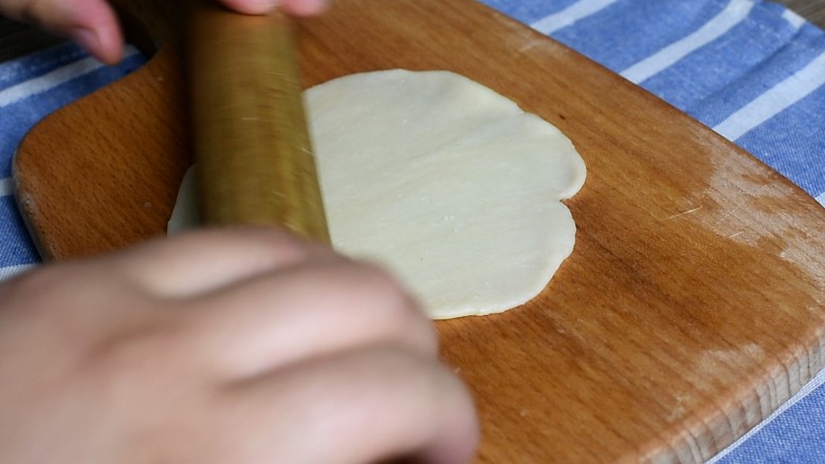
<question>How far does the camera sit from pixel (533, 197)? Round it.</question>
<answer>Roughly 60 cm</answer>
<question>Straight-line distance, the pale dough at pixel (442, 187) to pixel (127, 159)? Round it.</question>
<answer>Roughly 15 cm</answer>
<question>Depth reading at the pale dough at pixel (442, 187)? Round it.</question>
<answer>Roughly 60 cm</answer>
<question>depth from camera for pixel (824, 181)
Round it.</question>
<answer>Roughly 70 cm</answer>
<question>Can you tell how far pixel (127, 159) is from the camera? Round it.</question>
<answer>Roughly 65 cm</answer>
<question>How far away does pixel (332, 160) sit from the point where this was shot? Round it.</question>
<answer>Roughly 63 cm</answer>
